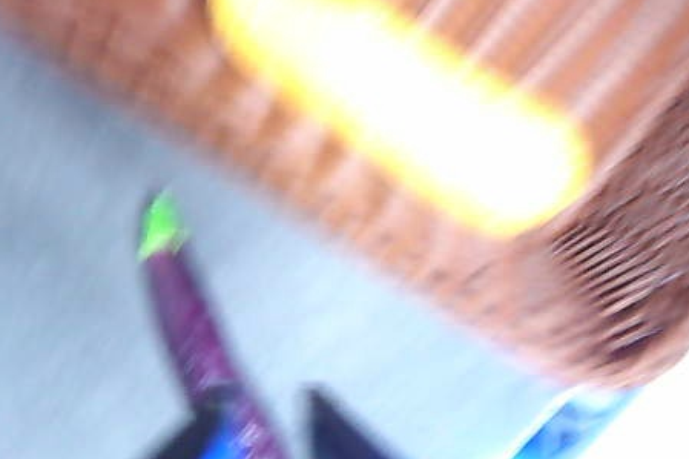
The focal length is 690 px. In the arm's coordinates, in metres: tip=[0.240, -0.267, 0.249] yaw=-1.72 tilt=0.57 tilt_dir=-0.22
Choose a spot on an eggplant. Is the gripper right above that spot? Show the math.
Eggplant: pixel (191, 333)
Spot straight below the gripper: (250, 409)
Offset right in the image ≈ -0.029 m
Offset up in the image ≈ 0.035 m
Image right, in the arm's axes = (cos(yaw), sin(yaw)) = (cos(-1.72), sin(-1.72)) = (-0.149, -0.989)
Image up, in the arm's axes = (-sin(yaw), cos(yaw)) = (0.989, -0.149)
Move = offset right × image right + offset up × image up = -0.029 × (-0.149, -0.989) + 0.035 × (0.989, -0.149) = (0.039, 0.023) m
Goal = tip + move = (0.240, -0.267) + (0.039, 0.023) = (0.279, -0.244) m
Length of the move = √(0.039² + 0.023²) = 0.045 m
Lined up (within 0.02 m)? 0.045 ≥ 0.02, so no
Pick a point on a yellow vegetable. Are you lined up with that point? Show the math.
Yellow vegetable: pixel (481, 148)
Spot straight below the gripper: (250, 409)
Offset right in the image ≈ 0.085 m
Offset up in the image ≈ 0.096 m
Image right, in the arm's axes = (cos(yaw), sin(yaw)) = (cos(-1.72), sin(-1.72)) = (-0.149, -0.989)
Image up, in the arm's axes = (-sin(yaw), cos(yaw)) = (0.989, -0.149)
Move = offset right × image right + offset up × image up = 0.085 × (-0.149, -0.989) + 0.096 × (0.989, -0.149) = (0.082, -0.098) m
Goal = tip + move = (0.240, -0.267) + (0.082, -0.098) = (0.322, -0.365) m
Length of the move = √(0.082² + (-0.098)²) = 0.128 m
Lined up (within 0.02 m)? 0.128 ≥ 0.02, so no
